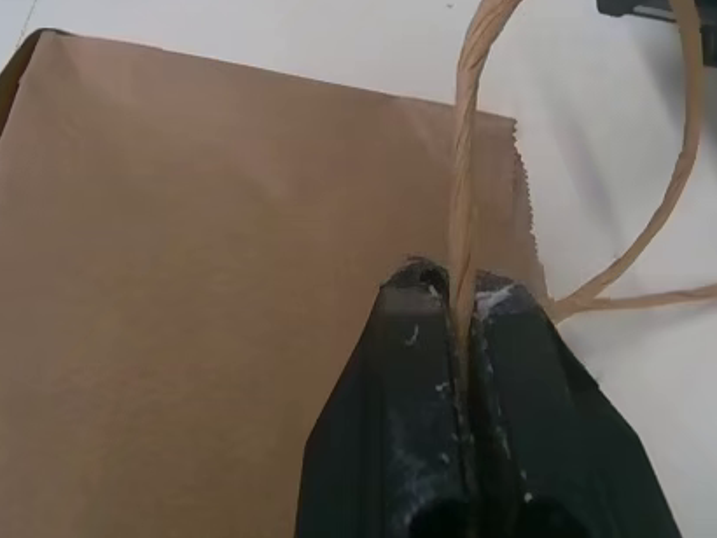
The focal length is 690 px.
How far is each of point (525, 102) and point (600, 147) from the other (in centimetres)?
3.1

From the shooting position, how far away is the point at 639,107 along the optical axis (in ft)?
0.650

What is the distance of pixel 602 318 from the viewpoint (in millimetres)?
172

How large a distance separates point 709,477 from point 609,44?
136 mm

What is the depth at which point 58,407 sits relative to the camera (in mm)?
114

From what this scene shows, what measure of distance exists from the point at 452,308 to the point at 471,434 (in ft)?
0.050

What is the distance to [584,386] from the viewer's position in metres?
0.067

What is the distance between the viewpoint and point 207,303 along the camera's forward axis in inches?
4.89

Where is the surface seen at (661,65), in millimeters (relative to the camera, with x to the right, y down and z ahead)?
(93, -62, 203)

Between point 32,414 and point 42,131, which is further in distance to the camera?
point 42,131

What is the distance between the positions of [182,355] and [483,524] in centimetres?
6.9

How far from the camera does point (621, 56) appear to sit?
21.0 centimetres

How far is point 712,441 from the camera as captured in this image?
0.496 ft

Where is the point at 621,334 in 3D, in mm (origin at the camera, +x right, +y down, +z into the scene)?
(65, 16, 169)

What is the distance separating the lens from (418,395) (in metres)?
0.065

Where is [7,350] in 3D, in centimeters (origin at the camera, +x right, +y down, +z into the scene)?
(-5.8, 1.4, 11.7)

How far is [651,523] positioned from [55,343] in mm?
97

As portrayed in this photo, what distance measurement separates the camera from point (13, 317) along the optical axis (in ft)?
0.393
